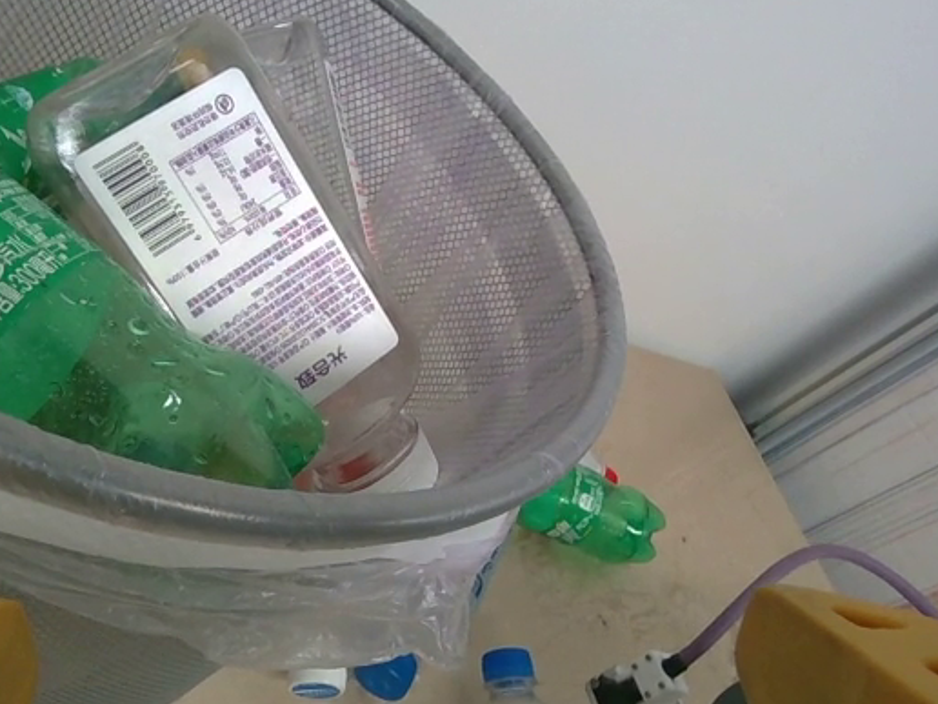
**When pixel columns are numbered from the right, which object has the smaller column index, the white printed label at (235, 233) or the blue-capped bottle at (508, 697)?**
the blue-capped bottle

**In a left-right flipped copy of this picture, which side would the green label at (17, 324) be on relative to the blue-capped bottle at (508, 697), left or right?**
right

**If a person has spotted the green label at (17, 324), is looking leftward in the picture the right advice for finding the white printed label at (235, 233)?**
no

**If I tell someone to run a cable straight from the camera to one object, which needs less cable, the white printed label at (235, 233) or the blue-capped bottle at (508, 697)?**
the white printed label

